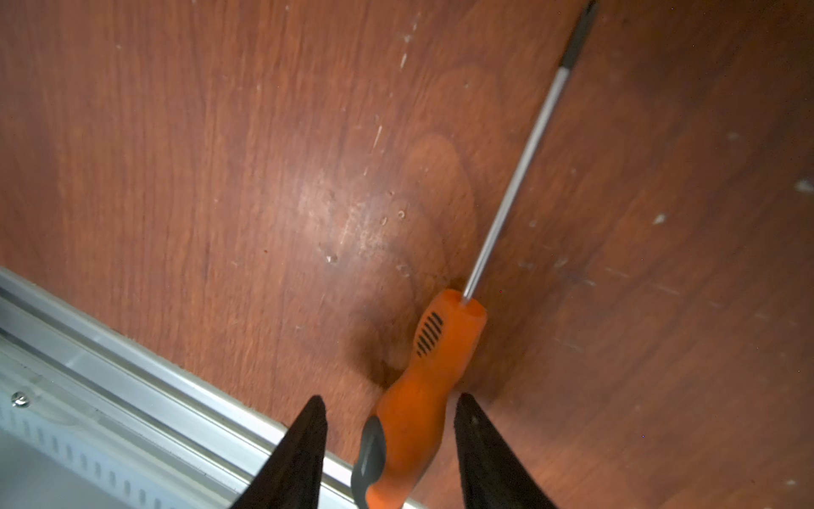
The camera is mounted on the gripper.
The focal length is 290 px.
offset from gripper axis to the orange screwdriver seen at (422, 375):
1.1 cm to the right, 1.5 cm up
